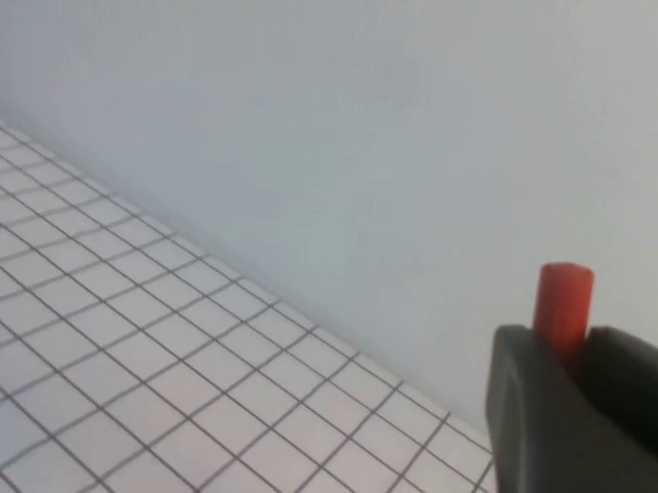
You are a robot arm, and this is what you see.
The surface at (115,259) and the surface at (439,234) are 0.293 meters apart.
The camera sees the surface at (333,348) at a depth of 0.541 meters.
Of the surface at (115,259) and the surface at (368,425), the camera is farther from the surface at (115,259).
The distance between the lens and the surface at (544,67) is 0.390 meters.
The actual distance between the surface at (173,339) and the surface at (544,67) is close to 0.335 meters.
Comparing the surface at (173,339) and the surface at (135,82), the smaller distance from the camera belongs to the surface at (173,339).
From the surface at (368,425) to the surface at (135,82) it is 0.381 meters.
